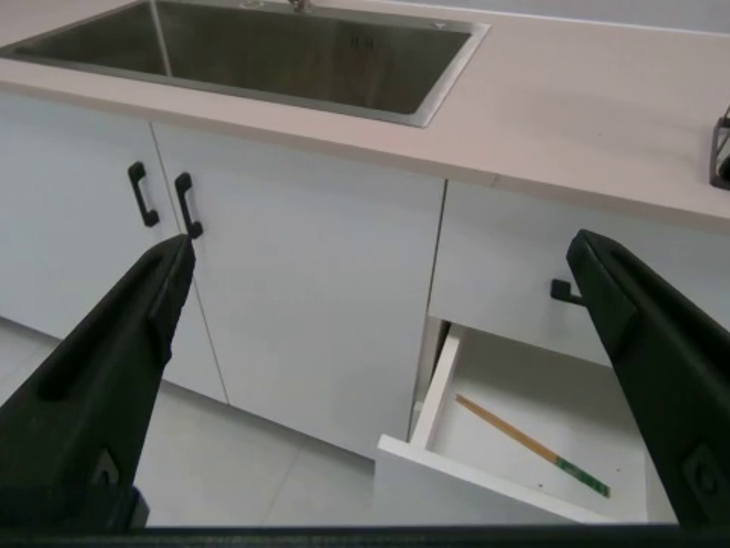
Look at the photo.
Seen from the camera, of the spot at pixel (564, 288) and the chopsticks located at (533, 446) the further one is the chopsticks located at (533, 446).
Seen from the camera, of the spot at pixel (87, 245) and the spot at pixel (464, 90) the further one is the spot at pixel (87, 245).
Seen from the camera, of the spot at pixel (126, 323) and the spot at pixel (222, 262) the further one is the spot at pixel (222, 262).
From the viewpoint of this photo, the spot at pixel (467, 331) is 26.9 inches away.
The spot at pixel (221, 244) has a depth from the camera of 28.1 inches.
